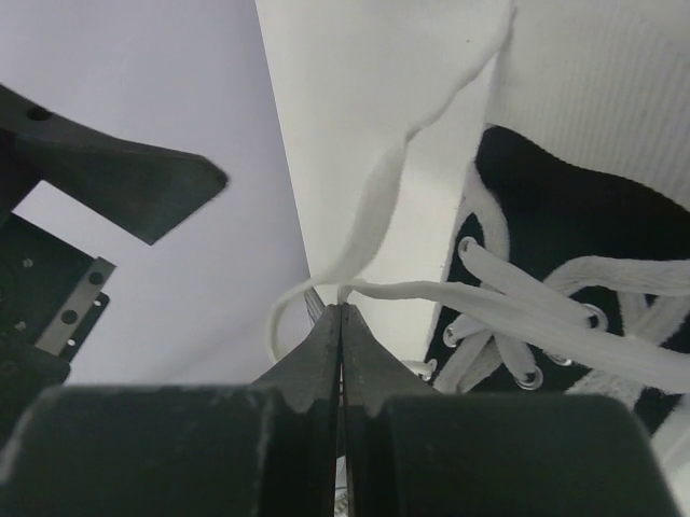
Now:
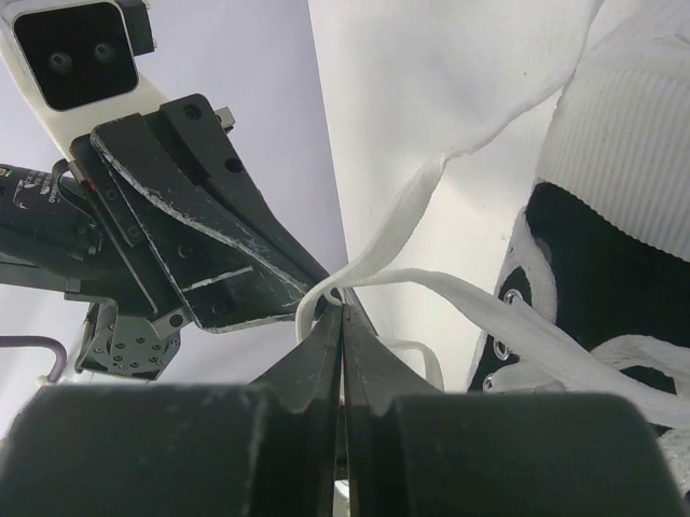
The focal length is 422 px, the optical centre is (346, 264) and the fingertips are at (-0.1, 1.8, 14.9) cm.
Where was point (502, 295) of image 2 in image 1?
[457, 244]
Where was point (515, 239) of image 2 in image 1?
[467, 188]
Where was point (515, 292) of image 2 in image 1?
[470, 239]
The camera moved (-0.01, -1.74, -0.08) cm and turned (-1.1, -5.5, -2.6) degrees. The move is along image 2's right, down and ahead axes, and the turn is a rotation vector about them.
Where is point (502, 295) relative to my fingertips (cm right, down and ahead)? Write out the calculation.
Same point in image 1: (457, 244)
Lens distortion: small
With the camera's turn undone = (457, 244) rotated by (1.1, 5.5, 2.6) degrees = (503, 241)
Shift in y = 241 - 295 = -54 px
Pixels from centre = 241 - 264 = -23 px
Depth = (focal length × move down - pixels from centre × move ahead) / shift = (422 × (-1.74) - (-23) × (-0.08)) / (-54) = (-734.28 - 1.84) / (-54) = -736.12 / (-54) = 13.6 cm
Right of the camera = (x - centre x) × depth / focal length = (502 - 346) × 13.6 / 422 = 5.0 cm
Down from the camera = (y - centre y) × depth / focal length = (295 - 264) × 13.6 / 422 = 1.0 cm
From the fingertips = (right, down, depth) - fingertips = (5.0, 1.0, 13.6) - (-0.1, 1.8, 14.9) = (5.1, -0.8, -1.3) cm
Would closing now pinch that exact spot? no
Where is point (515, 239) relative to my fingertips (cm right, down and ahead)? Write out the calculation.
Same point in image 1: (467, 188)
Lens distortion: small
With the camera's turn undone = (467, 188) rotated by (1.1, 5.5, 2.6) degrees = (516, 184)
Shift in y = 184 - 239 = -55 px
Pixels from centre = 184 - 264 = -80 px
Depth = (focal length × move down - pixels from centre × move ahead) / shift = (422 × (-1.74) - (-80) × (-0.08)) / (-55) = (-734.28 - 6.4) / (-55) = -740.68 / (-55) = 13.5 cm
Right of the camera = (x - centre x) × depth / focal length = (515 - 346) × 13.5 / 422 = 5.4 cm
Down from the camera = (y - centre y) × depth / focal length = (239 - 264) × 13.5 / 422 = -0.8 cm
From the fingertips = (right, down, depth) - fingertips = (5.4, -0.8, 13.5) - (-0.1, 1.8, 14.9) = (5.5, -2.6, -1.4) cm
Would closing now pinch that exact spot? no
